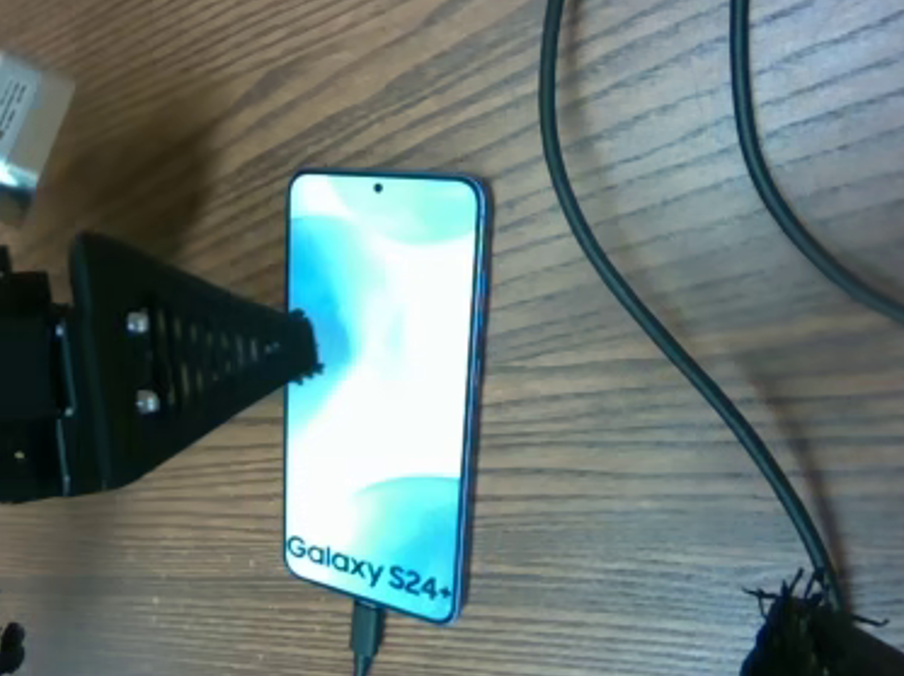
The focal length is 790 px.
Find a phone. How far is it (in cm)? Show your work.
Position in the image: (388, 228)
Endpoints: (380, 603), (389, 172)
Size in pixels = sqrt((389 - 380)**2 + (603 - 172)**2) = 431 px
True size ~ 15.7 cm
Depth = focal length * true size / size in pixels = 790 * 15.7 / 431 = 28.8 cm
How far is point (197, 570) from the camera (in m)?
0.349
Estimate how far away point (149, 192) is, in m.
0.323
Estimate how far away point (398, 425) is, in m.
0.278
